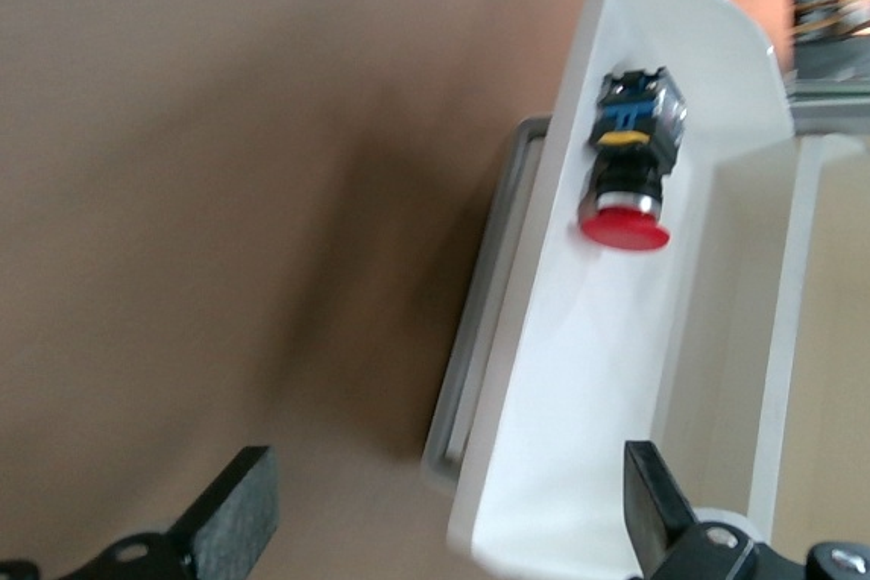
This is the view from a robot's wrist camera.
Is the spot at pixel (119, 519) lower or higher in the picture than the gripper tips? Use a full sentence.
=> The spot at pixel (119, 519) is lower in the picture.
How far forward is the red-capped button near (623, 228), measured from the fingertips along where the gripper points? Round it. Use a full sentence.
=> The forward distance from the fingertips along the approach axis to the red-capped button near (623, 228) is 13 centimeters.
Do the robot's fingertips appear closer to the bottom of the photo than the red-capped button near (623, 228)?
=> Yes.
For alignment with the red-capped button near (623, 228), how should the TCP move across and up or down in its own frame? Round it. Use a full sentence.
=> In the plane normal to the approach direction, the tool must move to align with the red-capped button near (623, 228) by 7 centimeters to the right and 5 centimeters up.
